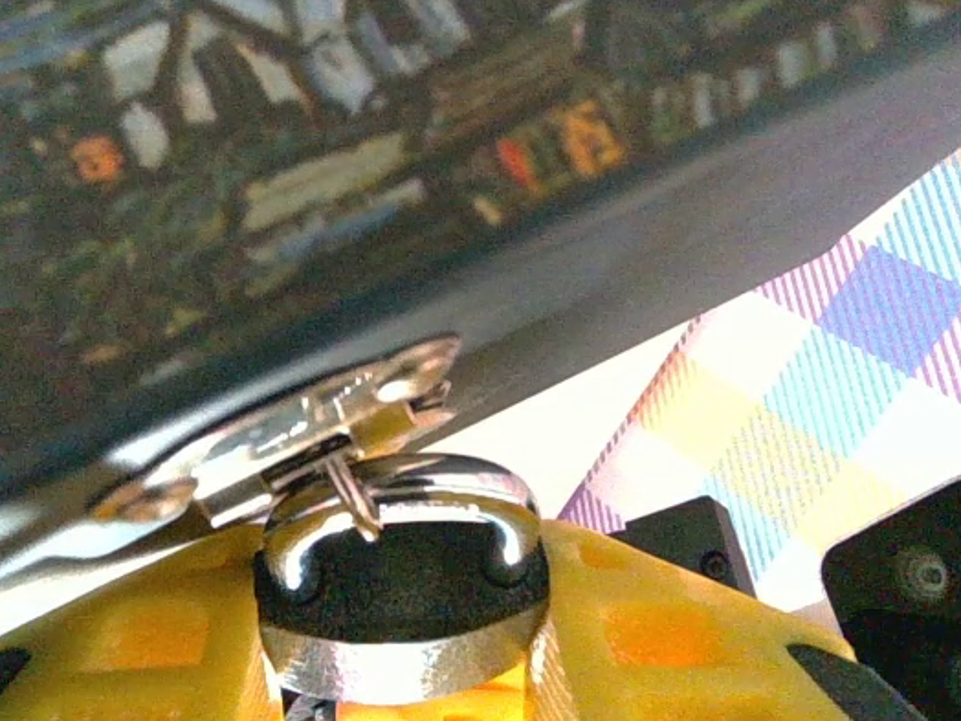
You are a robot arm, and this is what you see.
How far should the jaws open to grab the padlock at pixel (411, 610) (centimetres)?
3.1

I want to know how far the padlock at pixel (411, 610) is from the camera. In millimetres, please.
72

